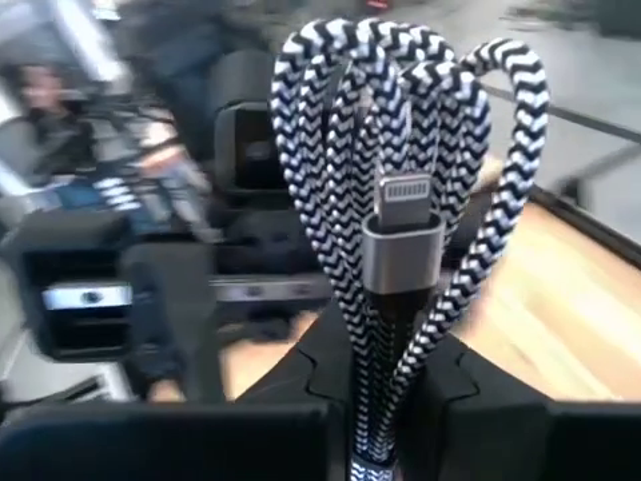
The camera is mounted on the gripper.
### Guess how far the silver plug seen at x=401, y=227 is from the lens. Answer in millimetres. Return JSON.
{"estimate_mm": 70}

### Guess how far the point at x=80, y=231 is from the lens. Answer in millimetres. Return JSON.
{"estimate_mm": 154}

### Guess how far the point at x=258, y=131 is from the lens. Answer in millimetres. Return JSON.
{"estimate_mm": 170}

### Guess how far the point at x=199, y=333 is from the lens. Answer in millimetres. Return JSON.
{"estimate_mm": 138}

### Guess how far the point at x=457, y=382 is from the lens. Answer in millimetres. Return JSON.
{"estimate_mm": 64}

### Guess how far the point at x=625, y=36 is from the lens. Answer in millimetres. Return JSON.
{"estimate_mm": 2930}

